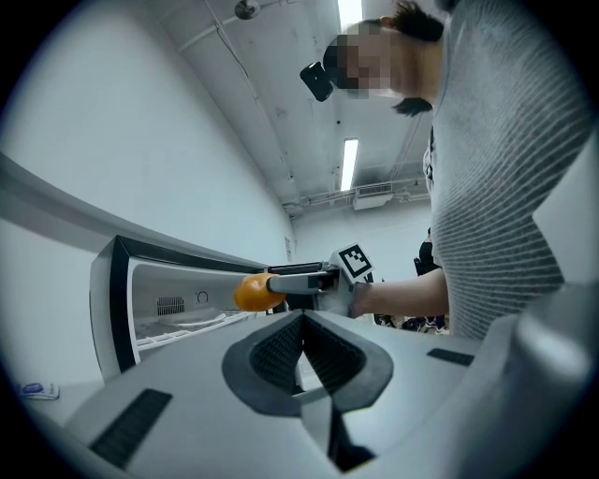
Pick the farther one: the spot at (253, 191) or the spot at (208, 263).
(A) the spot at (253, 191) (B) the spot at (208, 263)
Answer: (A) the spot at (253, 191)
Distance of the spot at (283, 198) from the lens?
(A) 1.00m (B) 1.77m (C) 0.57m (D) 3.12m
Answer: (D) 3.12m
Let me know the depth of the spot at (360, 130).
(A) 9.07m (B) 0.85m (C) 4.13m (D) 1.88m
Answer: (D) 1.88m
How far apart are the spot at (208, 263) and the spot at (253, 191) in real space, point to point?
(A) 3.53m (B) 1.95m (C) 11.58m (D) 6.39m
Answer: (B) 1.95m
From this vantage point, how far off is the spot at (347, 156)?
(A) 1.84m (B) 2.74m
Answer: (A) 1.84m
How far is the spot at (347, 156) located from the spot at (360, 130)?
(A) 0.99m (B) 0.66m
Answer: (B) 0.66m
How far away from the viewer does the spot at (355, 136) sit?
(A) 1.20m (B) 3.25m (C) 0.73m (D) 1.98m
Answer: (D) 1.98m
